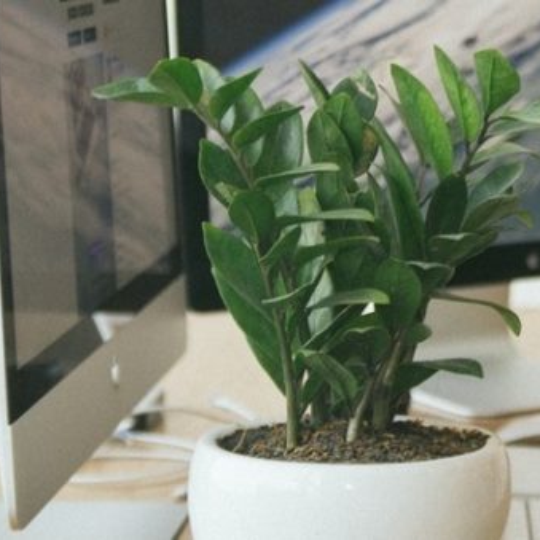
The distance from the camera to pixel (x=399, y=319) comes out to 1.5 metres.
The photo places the green leaf at (x=244, y=297) at a depth of 1.5 metres.
As the crow flies, pixel (x=508, y=29) to the green leaf at (x=244, y=297) is 0.7 metres.
The plant stem at (x=378, y=389) appears at a camera distance of 1.6 metres.
